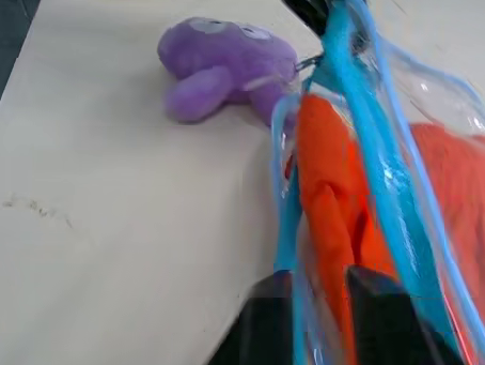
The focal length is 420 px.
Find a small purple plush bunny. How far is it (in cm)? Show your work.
Location: (220, 61)
Edges: (167, 69), (295, 73)
Size in pixels = √((295 − 167)² + (73 − 69)²) = 128 px
True size ≈ 8.9 cm
Depth = focal length × true size ÷ size in pixels = 420 × 8.9 ÷ 128 = 29.2 cm
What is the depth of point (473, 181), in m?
0.267
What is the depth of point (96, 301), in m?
0.189
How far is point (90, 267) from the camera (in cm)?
20.0
